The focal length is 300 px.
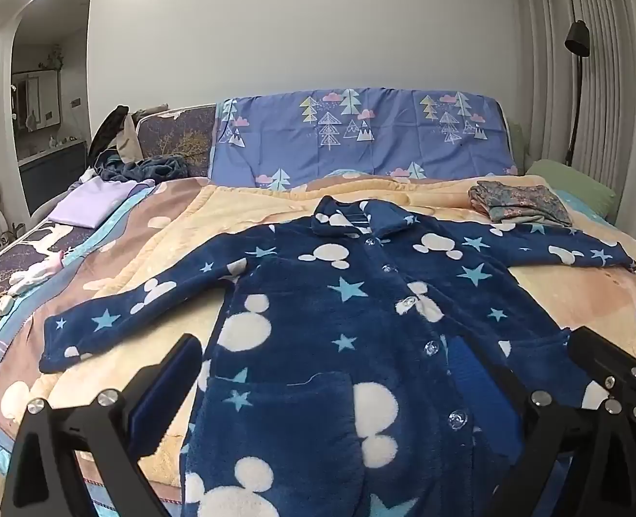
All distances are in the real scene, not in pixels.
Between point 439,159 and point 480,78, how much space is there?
673 mm

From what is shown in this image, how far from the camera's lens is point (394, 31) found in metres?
1.20

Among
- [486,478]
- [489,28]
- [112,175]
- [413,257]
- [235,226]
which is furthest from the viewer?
[489,28]

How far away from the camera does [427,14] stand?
1147 millimetres

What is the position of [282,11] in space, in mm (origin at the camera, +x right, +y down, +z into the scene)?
(-194, -1261, 1152)

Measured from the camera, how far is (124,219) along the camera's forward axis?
71.9 cm

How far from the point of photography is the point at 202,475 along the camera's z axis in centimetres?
17.2

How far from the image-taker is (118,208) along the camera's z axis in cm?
77.6

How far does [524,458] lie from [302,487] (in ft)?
0.59

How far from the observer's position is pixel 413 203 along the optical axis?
2.591ft

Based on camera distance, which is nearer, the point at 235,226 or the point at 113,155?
the point at 235,226

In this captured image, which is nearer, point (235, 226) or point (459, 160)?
point (235, 226)

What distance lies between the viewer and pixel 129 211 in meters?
0.75

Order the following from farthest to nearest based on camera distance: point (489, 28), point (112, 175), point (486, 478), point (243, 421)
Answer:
1. point (489, 28)
2. point (112, 175)
3. point (243, 421)
4. point (486, 478)

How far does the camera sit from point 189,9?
1.11 metres

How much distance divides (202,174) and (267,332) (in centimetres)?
114.4

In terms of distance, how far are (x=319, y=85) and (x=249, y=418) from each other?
1486mm

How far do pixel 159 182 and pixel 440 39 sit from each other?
1588 mm

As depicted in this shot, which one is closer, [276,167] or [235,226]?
[235,226]

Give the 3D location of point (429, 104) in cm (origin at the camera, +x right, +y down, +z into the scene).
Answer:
(54.2, -74.8, 125.7)

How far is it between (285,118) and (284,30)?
52.6 cm

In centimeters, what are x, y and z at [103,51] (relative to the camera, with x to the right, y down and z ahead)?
(-134.4, -126.1, 115.6)

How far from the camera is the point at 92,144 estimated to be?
1.24 metres
